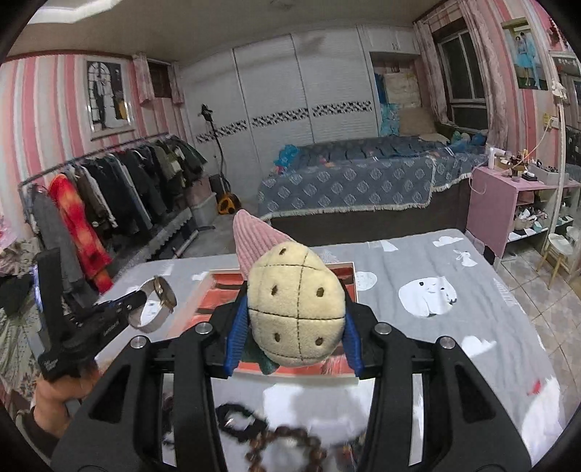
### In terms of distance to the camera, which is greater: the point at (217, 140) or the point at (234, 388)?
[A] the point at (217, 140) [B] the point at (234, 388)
A

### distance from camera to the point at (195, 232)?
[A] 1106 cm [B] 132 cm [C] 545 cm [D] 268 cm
D

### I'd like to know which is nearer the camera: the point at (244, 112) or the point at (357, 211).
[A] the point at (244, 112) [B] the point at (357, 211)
B

